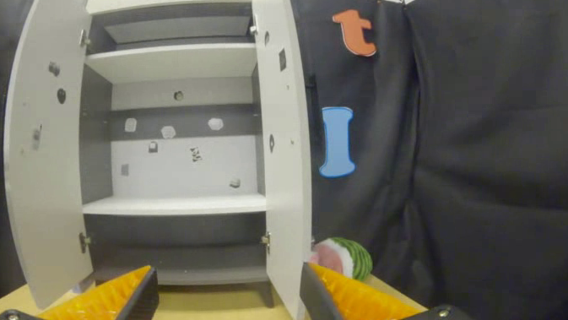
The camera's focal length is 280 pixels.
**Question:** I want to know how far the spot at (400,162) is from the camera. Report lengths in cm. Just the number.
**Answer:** 113.4

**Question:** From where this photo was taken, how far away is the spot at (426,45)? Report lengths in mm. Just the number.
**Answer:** 1035

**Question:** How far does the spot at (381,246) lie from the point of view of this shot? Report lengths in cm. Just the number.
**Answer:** 116.8

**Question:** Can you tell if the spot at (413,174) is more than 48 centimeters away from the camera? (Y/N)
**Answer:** Y.

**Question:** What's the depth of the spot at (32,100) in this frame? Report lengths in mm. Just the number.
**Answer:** 316

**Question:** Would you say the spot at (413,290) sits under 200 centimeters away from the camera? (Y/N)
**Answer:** Y.

